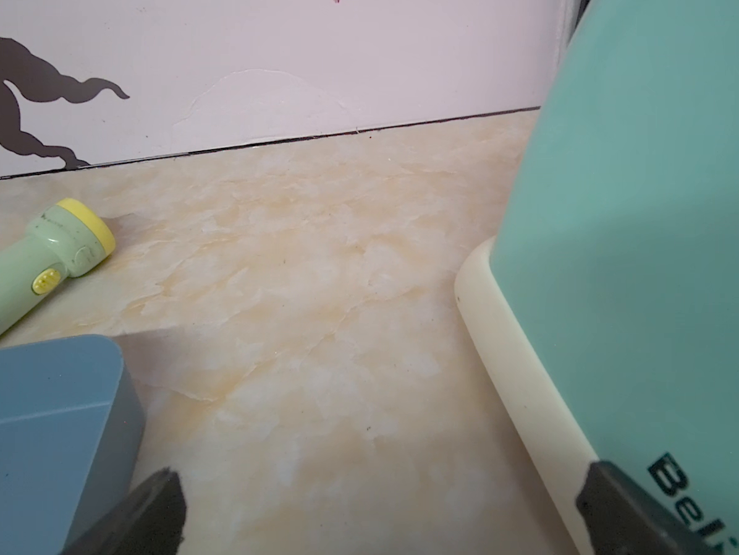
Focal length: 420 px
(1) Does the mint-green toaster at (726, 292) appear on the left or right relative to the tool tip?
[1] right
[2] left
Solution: [1]
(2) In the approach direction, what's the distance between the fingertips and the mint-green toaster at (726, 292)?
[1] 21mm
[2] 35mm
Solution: [1]
